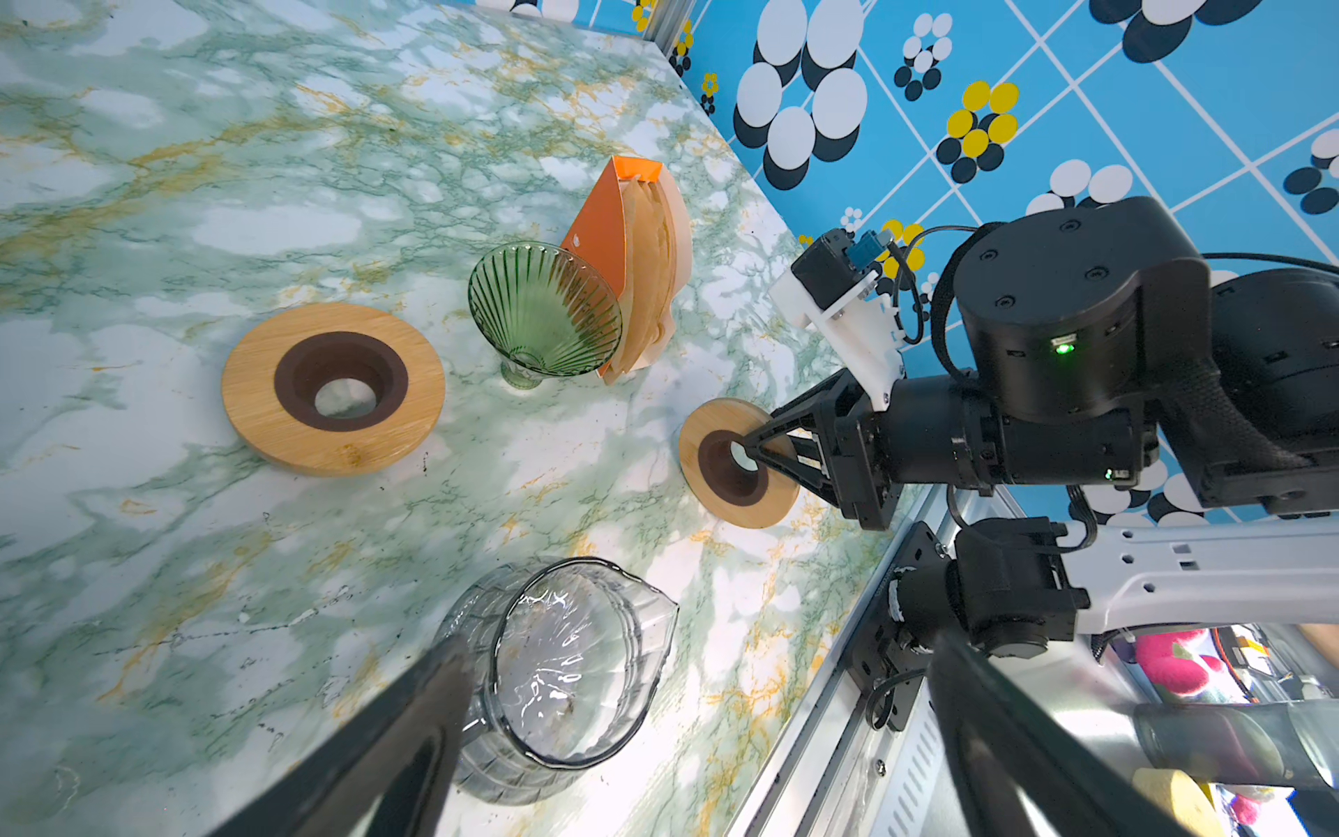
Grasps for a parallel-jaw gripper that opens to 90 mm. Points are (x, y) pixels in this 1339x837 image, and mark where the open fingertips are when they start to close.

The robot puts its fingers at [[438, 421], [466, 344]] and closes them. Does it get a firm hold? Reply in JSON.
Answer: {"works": false, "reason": "finger_hits_object"}

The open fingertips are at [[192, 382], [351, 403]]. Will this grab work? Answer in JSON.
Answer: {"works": true}

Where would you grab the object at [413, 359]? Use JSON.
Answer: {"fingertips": [[200, 406], [345, 399]]}

